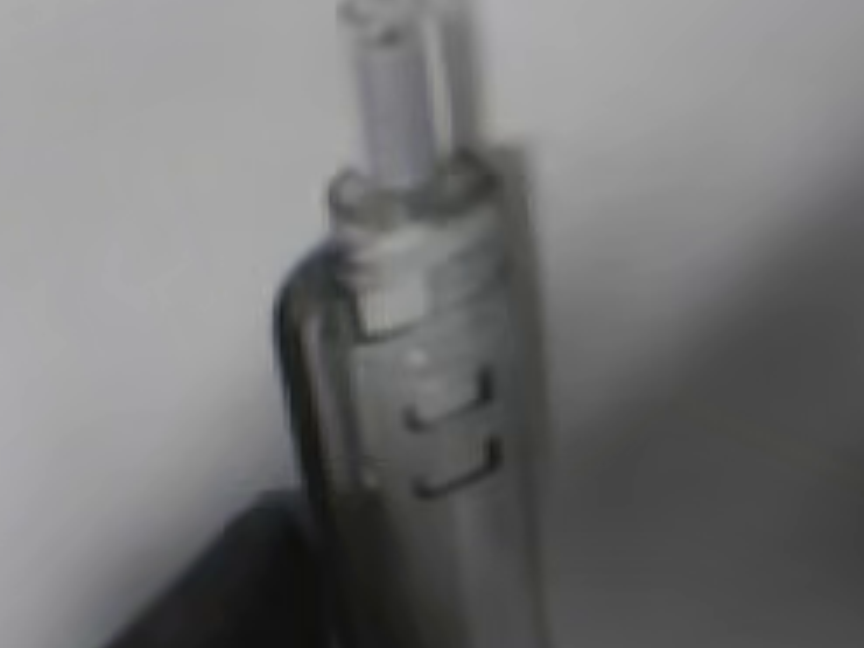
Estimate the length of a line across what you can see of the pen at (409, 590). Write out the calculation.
Actual size: about 1.5 cm
Edge pixels: (326, 600), (545, 574)
Size in pixels = sqrt((545 - 326)^2 + (600 - 574)^2) = 221 px
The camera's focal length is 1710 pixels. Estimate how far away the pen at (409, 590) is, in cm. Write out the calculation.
Distance from the camera = focal length * actual size / size in pixels = 1710 * 1.5 / 221 = 11.6 cm
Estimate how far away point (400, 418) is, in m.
0.11
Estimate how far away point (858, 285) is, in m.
0.11
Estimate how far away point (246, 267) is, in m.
0.11
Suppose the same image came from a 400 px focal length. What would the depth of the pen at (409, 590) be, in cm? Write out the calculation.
Distance from the camera = focal length * actual size / size in pixels = 400 * 1.5 / 221 = 2.7 cm
